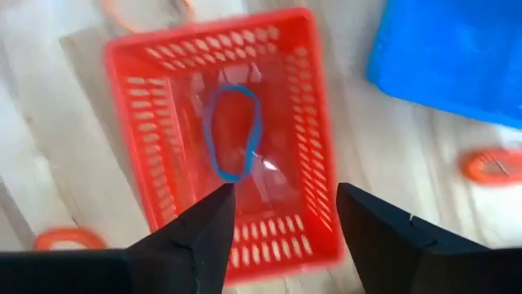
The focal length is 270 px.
Question: Determine how far the end effector tips are from the red basket at pixel 130,122. Give it in m. Roughly is fine.
Answer: 0.10

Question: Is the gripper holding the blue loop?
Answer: No, the blue loop is lying in the red basket, not between the gripper's fingers.

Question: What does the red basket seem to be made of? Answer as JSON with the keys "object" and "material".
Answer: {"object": "red basket", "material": "plastic"}

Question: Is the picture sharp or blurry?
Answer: The picture is blurry, with soft edges on most of the objects.

